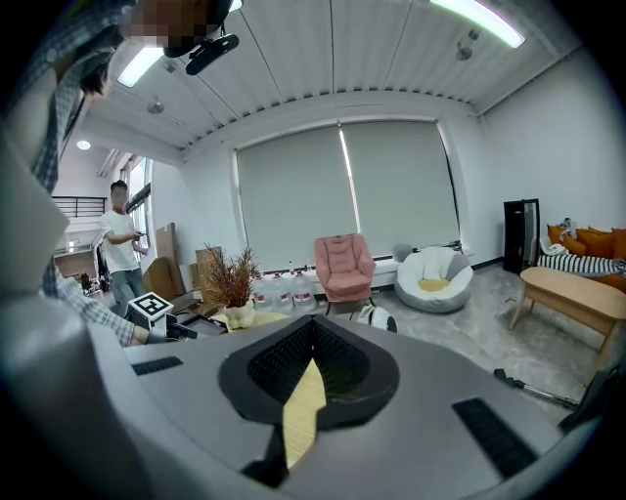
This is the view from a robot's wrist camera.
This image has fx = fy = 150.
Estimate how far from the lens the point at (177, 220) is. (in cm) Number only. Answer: 226.5
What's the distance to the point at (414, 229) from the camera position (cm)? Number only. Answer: 195.4
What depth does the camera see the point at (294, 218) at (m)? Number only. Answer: 2.163
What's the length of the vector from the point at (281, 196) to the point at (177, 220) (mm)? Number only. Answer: 2188
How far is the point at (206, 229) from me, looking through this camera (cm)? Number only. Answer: 219.4
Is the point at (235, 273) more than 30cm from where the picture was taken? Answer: yes
